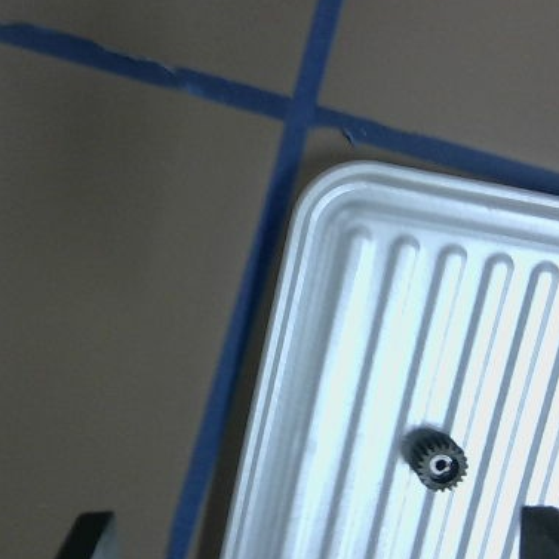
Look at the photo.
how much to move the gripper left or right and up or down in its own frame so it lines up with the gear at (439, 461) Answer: 6.2 cm right, 3.3 cm down
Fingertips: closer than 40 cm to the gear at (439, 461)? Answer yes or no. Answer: yes
